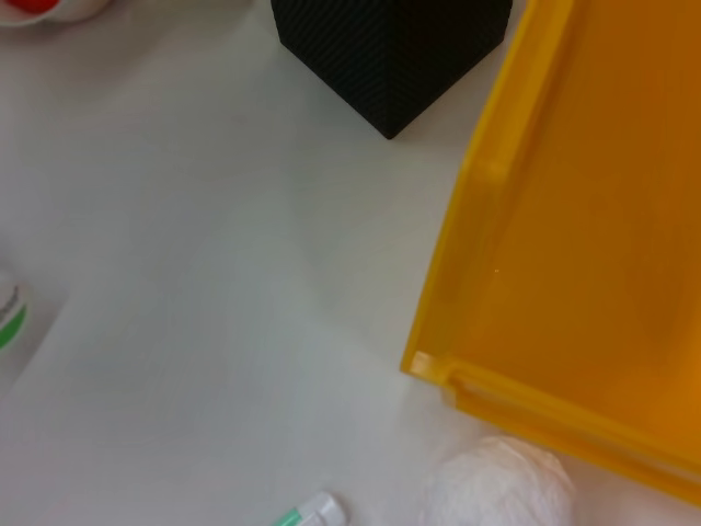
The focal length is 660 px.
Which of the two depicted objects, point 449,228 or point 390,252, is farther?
point 390,252

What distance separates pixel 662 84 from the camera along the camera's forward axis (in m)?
0.28

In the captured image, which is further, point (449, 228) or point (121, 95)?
point (121, 95)

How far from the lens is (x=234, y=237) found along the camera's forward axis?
0.887 ft

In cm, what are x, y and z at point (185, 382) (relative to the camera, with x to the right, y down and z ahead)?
(-6.5, 4.5, 25.1)

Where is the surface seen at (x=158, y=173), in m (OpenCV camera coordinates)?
(-0.084, -0.038, 0.282)

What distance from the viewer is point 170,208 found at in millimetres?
276

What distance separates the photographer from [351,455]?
239mm

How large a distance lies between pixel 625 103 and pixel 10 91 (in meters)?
0.27

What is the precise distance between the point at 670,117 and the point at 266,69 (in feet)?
0.57

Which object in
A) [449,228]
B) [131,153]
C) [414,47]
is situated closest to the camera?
[449,228]

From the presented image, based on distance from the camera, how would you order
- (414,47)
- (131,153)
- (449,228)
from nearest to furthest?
(449,228) → (414,47) → (131,153)

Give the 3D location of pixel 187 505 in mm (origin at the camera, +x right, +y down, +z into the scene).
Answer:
(-60, 85, 237)

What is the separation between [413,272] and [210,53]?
13.8cm

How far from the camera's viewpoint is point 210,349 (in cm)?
25.5

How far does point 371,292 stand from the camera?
0.26 m

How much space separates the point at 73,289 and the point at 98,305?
0.01 meters

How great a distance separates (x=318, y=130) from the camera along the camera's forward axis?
28.4 centimetres

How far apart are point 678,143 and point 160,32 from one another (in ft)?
0.75

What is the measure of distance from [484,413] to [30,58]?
25.4cm

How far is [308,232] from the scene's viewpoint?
0.883ft

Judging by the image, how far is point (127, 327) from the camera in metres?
0.26

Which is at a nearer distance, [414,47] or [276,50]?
[414,47]
